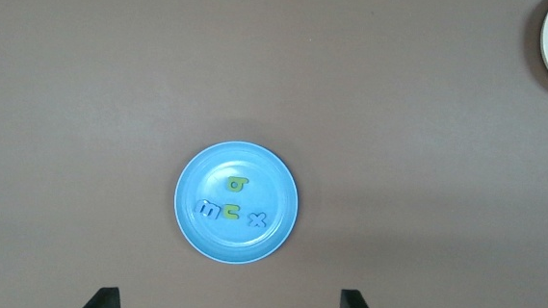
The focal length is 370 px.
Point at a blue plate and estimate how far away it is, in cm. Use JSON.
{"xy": [199, 241], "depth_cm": 61.9}
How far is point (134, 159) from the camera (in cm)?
62.9
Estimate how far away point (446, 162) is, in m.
0.622
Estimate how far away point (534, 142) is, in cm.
61.9
